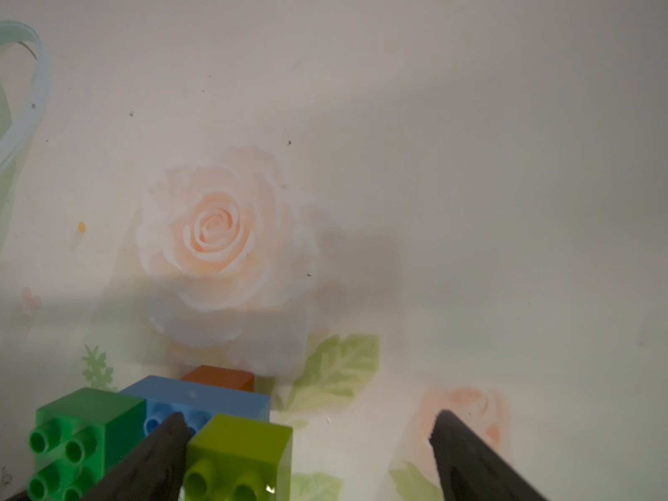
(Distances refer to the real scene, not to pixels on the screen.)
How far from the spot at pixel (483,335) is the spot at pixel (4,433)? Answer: ~30.0 cm
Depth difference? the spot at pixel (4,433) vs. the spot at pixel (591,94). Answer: Something like 3.5 cm.
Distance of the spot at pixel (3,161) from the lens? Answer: The spot at pixel (3,161) sits about 16.4 cm away.
